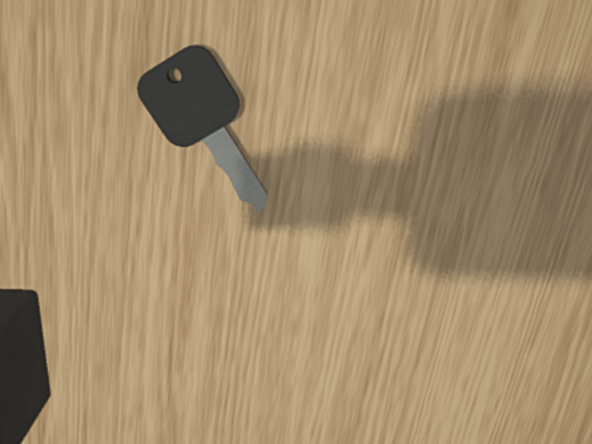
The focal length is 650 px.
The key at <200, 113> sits 17.9 cm from the camera.
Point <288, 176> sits 18.9 cm from the camera.
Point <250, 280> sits 20.2 cm from the camera.
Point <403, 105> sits 18.2 cm from the camera.
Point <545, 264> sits 20.0 cm from the camera.
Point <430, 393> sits 21.7 cm from the camera.
